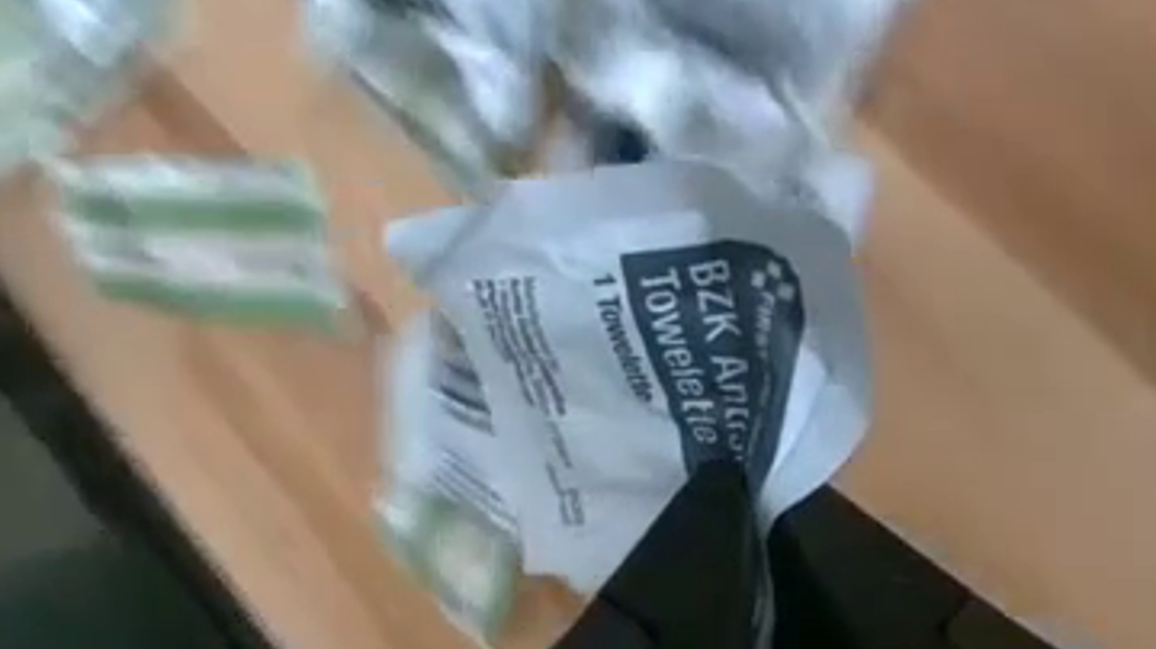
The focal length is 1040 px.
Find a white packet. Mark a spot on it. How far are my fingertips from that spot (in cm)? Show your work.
Where the fingertips would meet: pixel (766, 499), depth: about 10.9 cm
White packet: pixel (640, 287), depth: about 10.6 cm
Ahead = object depth - fingertip depth = 10.6 - 10.9 = -0.3 cm
Right of the fingertips: about -1.3 cm
Down from the fingertips: about -2.2 cm
Total distance = sqrt(ahead^2 + right^2 + down^2) = sqrt((-0.3)^2 + (-1.3)^2 + (-2.2)^2) = 2.6 cm
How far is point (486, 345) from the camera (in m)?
0.115
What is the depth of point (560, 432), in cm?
11.3
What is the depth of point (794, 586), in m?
0.082
